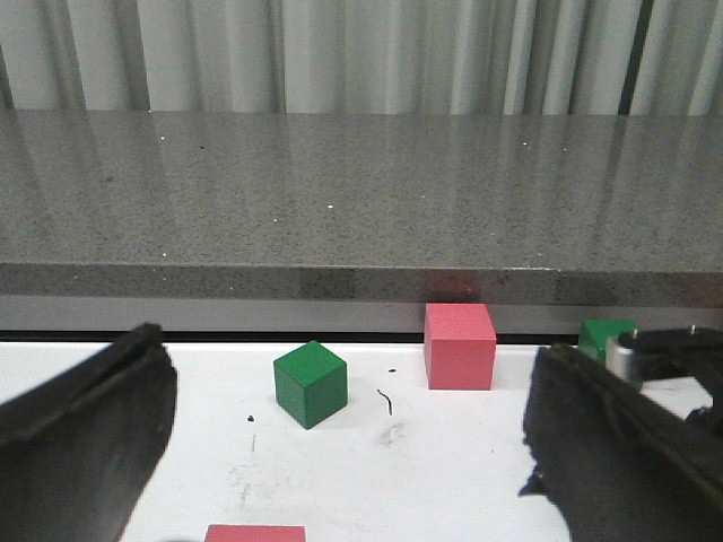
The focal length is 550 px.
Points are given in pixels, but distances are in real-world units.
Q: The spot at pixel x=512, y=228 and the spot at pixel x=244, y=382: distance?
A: 13.2 inches
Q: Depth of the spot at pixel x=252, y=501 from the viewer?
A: 16.6 inches
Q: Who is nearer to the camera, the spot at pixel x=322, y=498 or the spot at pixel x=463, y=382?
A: the spot at pixel x=322, y=498
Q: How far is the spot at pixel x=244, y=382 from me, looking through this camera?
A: 21.3 inches
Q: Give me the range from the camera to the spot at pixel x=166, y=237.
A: 24.0 inches
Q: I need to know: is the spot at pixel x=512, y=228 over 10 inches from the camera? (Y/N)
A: Y
